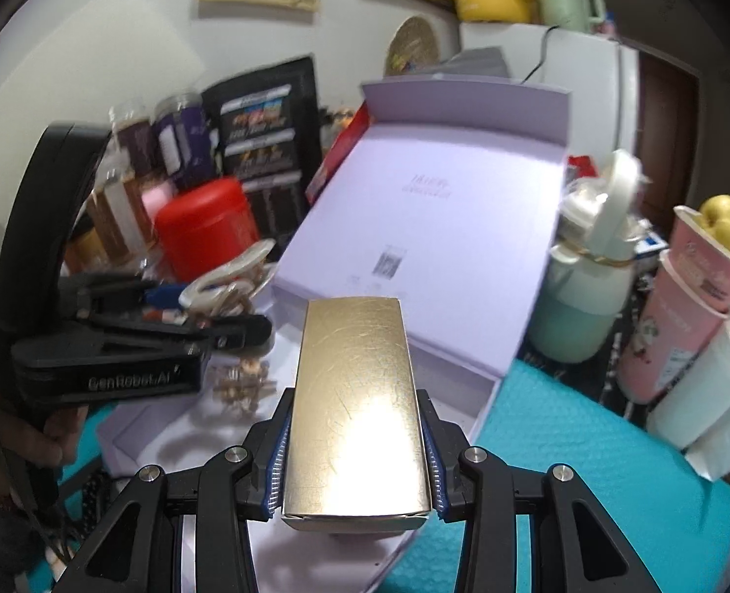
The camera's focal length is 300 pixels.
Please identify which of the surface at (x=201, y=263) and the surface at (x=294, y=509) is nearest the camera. surface at (x=294, y=509)
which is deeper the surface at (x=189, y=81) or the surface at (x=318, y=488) surface at (x=189, y=81)
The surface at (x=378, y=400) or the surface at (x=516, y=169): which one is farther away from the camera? surface at (x=516, y=169)
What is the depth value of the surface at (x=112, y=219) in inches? 7.7
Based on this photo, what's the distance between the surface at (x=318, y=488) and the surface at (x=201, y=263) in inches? 9.6
